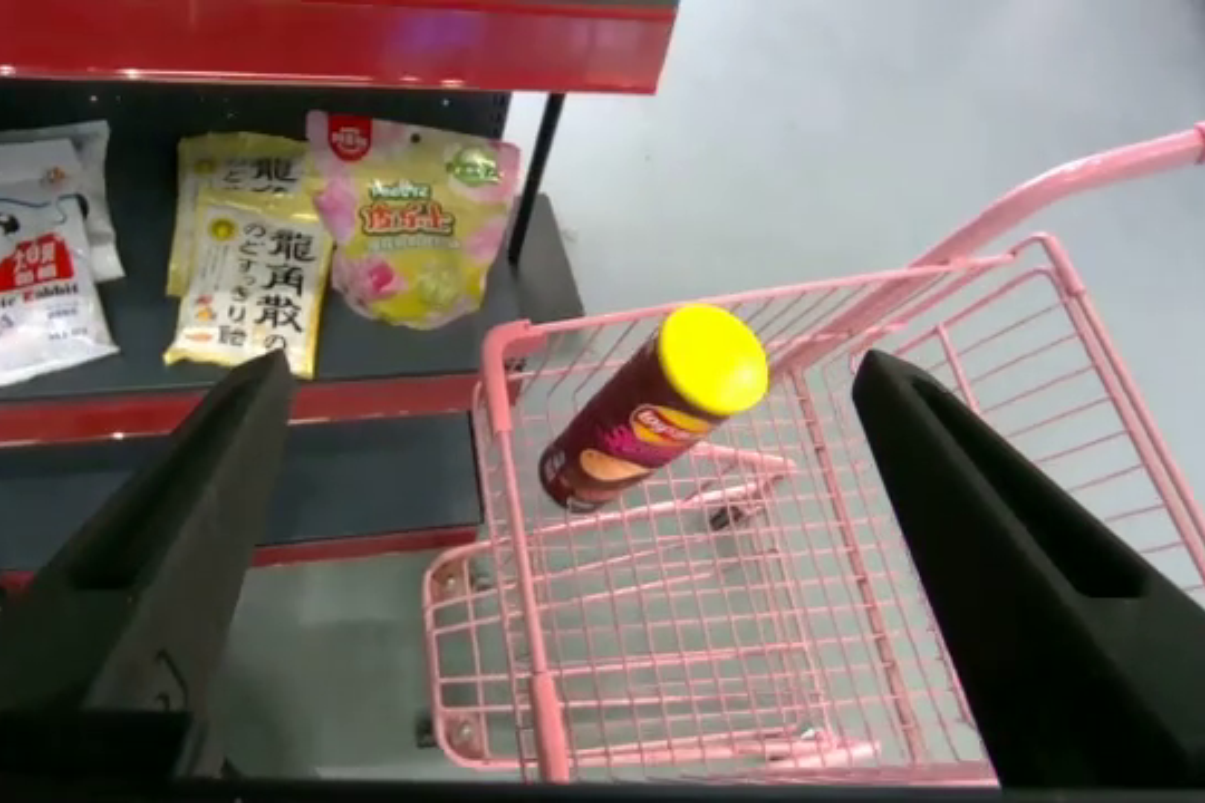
**Question:** Is the yellow lid thinner than 4 centimeters across?
**Answer:** No.

**Question:** The pink cart is the goal; which way does the yellow lid move relative to the camera: farther or closer?
**Answer:** Farther.

**Question:** What vertical direction in the picture is the pink cart from the yellow lid, up or down?
**Answer:** Down.

